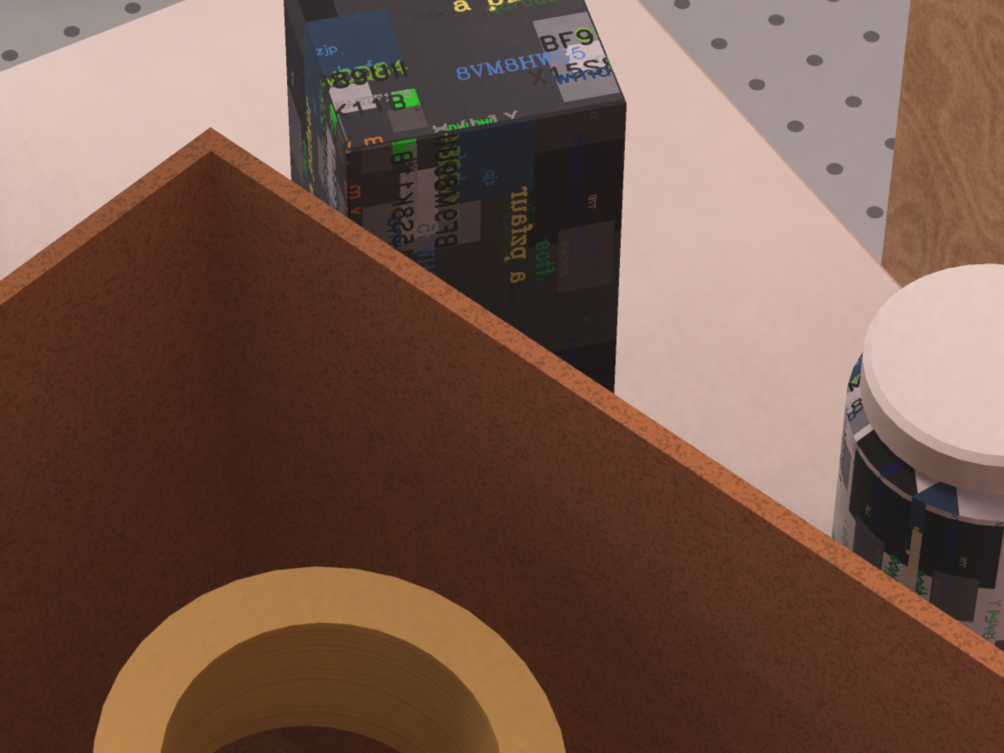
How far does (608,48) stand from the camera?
1.322 metres

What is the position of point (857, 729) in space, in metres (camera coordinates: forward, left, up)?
(0.922, -0.080, -0.080)

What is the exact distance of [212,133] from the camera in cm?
98.0

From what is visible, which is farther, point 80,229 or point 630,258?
point 630,258

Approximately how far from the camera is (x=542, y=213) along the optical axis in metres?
1.027

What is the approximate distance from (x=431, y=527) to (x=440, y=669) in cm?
9.2

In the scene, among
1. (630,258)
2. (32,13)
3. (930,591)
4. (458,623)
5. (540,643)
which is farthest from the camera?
(32,13)

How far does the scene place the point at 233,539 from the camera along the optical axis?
108.2 cm

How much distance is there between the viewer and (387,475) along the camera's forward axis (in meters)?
1.005

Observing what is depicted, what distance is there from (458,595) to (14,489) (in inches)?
4.49

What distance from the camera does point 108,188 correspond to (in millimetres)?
1277

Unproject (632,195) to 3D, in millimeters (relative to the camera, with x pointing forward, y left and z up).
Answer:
(1277, -41, 57)

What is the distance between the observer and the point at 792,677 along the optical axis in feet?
3.046

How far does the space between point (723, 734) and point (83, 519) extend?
0.567ft

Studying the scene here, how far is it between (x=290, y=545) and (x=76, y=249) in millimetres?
139

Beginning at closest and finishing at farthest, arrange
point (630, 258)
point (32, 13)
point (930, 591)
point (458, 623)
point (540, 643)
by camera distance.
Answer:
point (458, 623) → point (540, 643) → point (930, 591) → point (630, 258) → point (32, 13)

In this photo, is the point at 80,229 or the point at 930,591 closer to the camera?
the point at 80,229

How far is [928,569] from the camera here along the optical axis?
1.092 m

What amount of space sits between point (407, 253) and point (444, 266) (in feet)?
0.040

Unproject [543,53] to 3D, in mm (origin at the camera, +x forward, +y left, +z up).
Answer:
(1016, -10, 80)

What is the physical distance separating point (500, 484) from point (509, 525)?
0.013 meters

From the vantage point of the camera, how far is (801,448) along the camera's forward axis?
1207 millimetres

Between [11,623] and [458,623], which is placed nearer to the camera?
[458,623]
